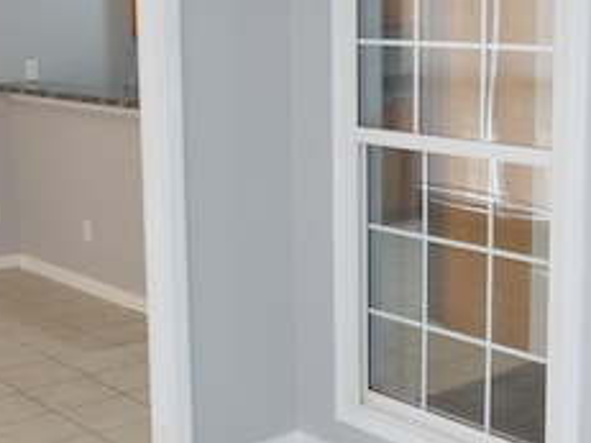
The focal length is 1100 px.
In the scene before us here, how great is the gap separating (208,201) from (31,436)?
126 centimetres

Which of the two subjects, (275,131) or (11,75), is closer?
(275,131)

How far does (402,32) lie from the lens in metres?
3.49

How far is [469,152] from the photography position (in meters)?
3.27

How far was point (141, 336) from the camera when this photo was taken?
548cm

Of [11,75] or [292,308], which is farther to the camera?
[11,75]

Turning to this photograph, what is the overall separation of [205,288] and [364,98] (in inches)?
32.7

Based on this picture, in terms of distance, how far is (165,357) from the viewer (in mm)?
3724

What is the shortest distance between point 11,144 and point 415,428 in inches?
156

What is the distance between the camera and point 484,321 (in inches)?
132

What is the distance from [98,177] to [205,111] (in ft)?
8.48

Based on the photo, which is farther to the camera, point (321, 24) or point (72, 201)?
point (72, 201)

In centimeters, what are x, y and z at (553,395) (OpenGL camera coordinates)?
(72, -49, -302)

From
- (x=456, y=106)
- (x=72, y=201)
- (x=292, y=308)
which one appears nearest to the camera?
(x=456, y=106)

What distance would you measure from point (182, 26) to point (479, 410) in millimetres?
1533

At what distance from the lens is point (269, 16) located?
146 inches

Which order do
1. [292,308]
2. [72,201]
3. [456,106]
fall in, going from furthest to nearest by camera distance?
[72,201], [292,308], [456,106]

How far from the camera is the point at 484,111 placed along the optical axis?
3223 millimetres

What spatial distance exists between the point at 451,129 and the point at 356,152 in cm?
40

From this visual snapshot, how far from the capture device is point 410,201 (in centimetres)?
356

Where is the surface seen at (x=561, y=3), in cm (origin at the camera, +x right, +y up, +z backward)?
(70, 58, -283)

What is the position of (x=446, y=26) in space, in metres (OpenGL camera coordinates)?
(0.47, 0.60, -3.34)

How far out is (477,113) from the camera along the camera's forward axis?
10.7ft
